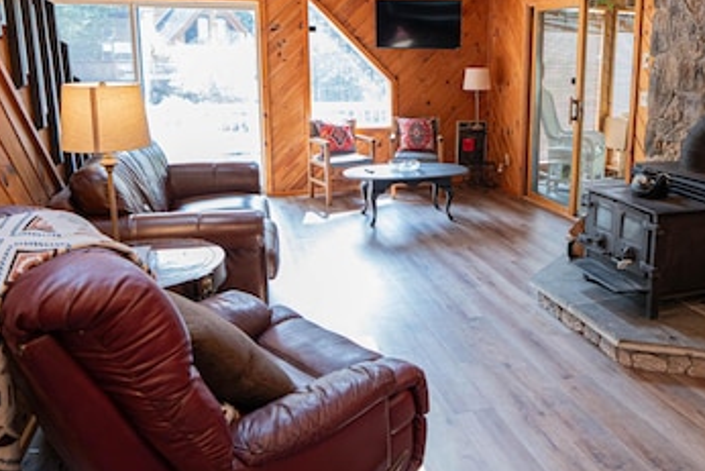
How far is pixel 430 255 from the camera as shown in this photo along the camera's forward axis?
190 inches

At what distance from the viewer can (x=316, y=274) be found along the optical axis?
4503mm

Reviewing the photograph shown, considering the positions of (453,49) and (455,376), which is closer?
(455,376)

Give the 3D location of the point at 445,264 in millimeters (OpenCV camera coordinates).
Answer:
(694, 204, 4605)

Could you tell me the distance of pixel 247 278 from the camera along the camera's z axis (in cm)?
351

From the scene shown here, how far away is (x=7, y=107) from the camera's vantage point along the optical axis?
293 cm

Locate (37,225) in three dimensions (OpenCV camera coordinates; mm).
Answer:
(-715, -33, 1619)

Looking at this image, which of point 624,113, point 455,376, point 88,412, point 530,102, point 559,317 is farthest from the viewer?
point 530,102

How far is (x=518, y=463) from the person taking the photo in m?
2.35

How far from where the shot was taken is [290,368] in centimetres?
223

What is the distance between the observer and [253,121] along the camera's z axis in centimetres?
706

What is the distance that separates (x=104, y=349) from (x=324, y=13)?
6.08m

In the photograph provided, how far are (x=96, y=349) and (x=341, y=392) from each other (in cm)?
70

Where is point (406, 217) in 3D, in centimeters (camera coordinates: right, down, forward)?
(54, -18, 602)

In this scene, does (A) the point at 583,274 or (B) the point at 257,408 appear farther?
(A) the point at 583,274

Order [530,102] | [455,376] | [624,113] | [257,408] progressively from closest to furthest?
1. [257,408]
2. [455,376]
3. [624,113]
4. [530,102]

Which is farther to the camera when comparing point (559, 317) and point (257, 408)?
point (559, 317)

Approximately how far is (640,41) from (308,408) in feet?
13.4

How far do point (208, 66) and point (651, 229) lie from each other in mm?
5177

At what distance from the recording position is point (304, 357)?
225 cm

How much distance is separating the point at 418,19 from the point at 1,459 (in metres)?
6.27

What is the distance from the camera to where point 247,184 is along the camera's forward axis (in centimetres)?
480

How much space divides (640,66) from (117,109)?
373 centimetres
